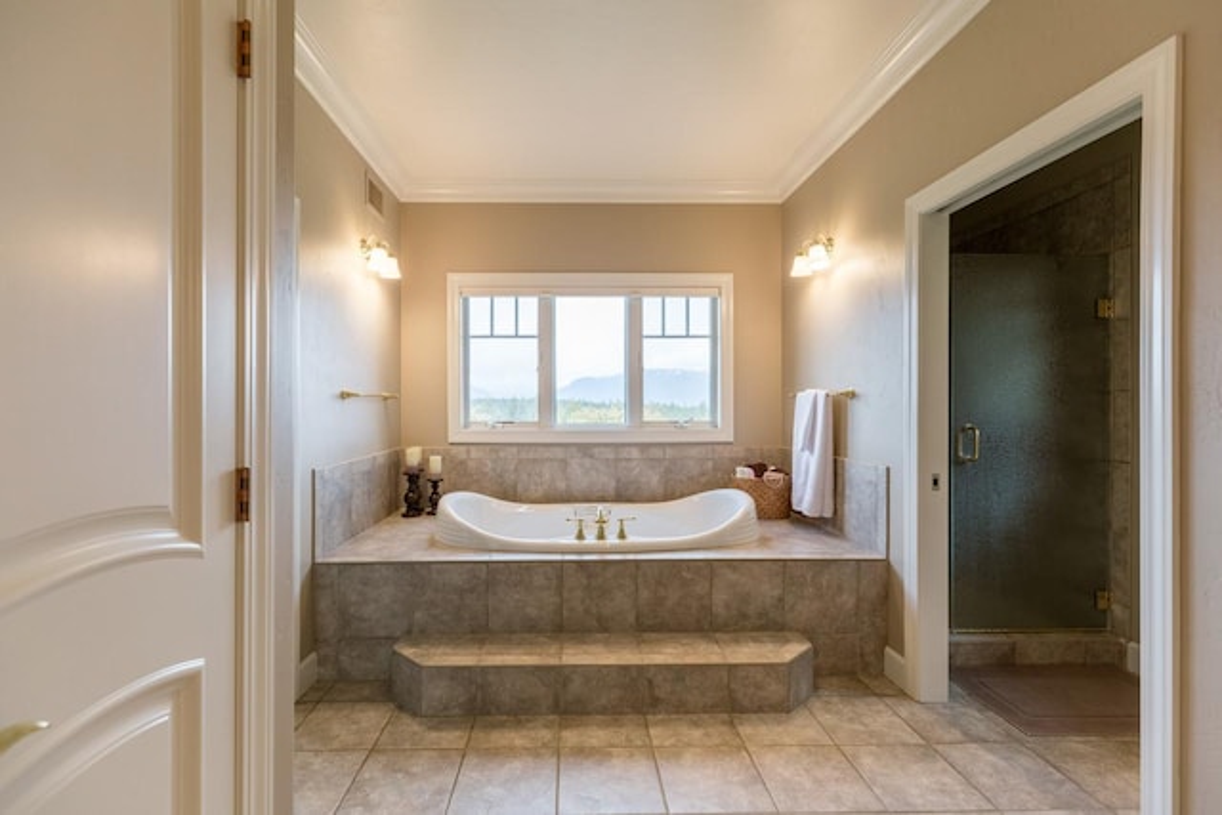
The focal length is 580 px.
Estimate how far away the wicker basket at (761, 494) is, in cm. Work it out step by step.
Edges: (730, 486), (791, 486)
Actual size ≈ 36.3 cm
Size in pixels = 791 - 730 = 61 px
Depth = focal length × actual size / size in pixels = 580 × 36.3 / 61 = 345.1 cm
